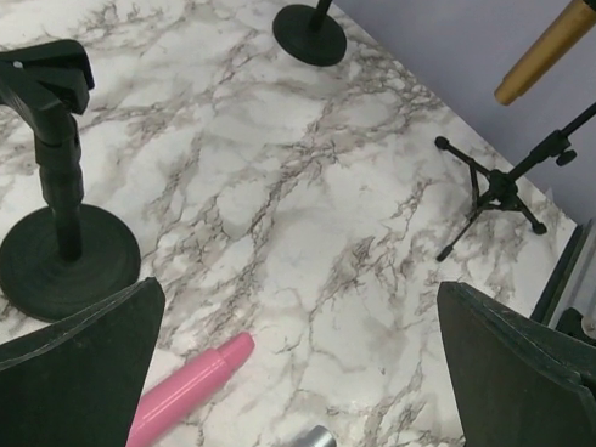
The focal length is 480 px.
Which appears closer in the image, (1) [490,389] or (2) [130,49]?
(1) [490,389]

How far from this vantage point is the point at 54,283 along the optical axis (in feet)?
1.279

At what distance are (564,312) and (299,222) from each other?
364 mm

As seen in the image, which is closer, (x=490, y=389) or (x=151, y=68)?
(x=490, y=389)

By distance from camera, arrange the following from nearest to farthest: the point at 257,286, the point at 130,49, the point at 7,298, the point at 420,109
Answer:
1. the point at 7,298
2. the point at 257,286
3. the point at 130,49
4. the point at 420,109

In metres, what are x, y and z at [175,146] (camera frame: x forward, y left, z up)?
(0.517, 0.130, 0.082)

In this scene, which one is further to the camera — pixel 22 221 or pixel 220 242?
pixel 220 242

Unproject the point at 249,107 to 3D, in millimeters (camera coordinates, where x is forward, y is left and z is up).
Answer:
(582, 57, 140)

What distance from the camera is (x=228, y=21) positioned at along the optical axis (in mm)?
647

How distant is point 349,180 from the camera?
0.577 metres

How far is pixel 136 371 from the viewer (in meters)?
0.130

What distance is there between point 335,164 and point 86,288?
0.312 m

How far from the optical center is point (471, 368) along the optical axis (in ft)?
0.378

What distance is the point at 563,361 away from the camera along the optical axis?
81 millimetres

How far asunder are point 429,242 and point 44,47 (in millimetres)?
450

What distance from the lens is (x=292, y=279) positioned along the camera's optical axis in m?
0.483

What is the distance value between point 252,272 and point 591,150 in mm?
532

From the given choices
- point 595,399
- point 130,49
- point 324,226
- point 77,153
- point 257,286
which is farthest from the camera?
point 130,49

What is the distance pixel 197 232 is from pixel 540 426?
16.51 inches

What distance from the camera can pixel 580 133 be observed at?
26.15 inches

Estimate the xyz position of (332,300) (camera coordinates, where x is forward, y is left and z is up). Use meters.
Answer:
(0.486, -0.036, -0.079)

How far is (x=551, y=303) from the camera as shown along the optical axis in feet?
1.942

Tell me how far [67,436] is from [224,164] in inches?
17.58
